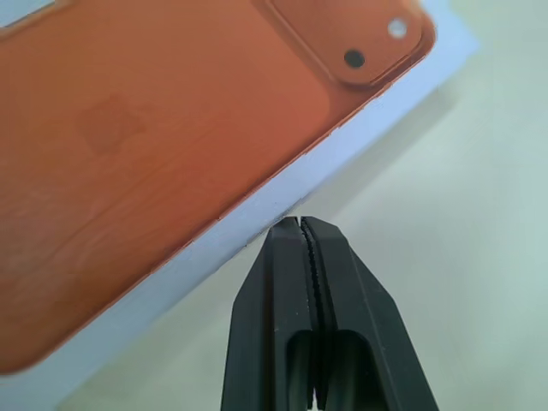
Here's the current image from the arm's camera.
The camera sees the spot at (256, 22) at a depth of 4.3 in.
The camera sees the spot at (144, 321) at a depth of 3.4 in.
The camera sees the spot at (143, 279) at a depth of 3.4 in.
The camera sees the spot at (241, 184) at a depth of 4.0 in.
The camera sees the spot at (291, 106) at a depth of 4.2 in.
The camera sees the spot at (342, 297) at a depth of 2.5 in.
